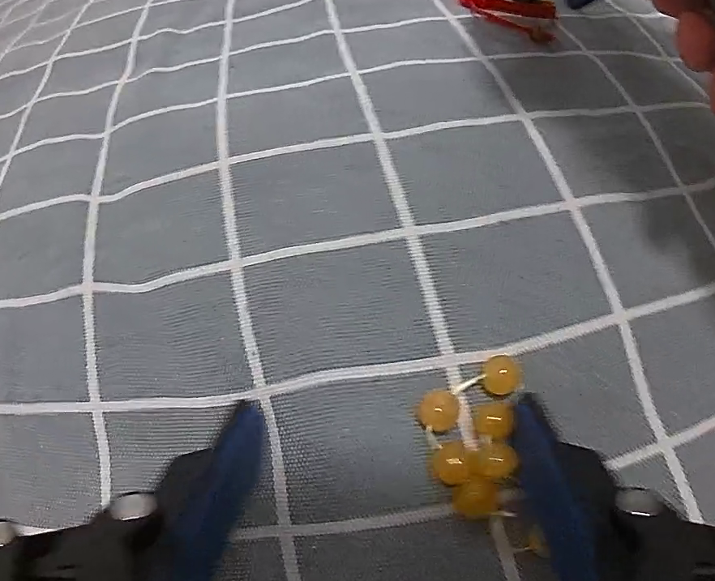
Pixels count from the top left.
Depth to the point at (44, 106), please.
0.186 m

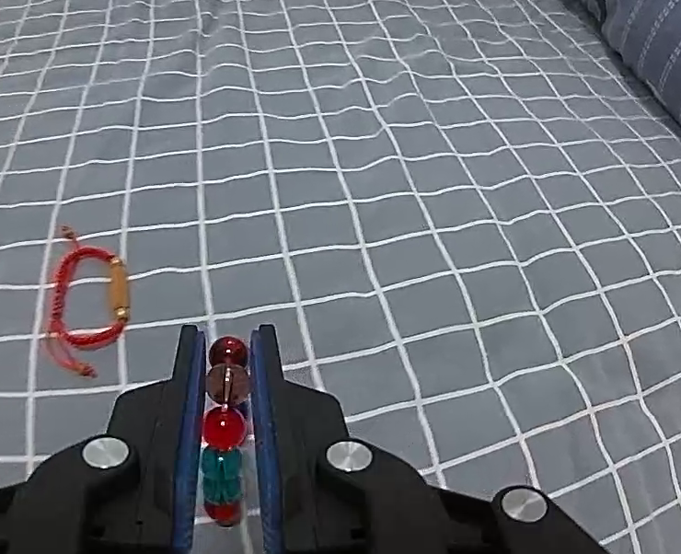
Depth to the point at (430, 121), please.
0.455 m

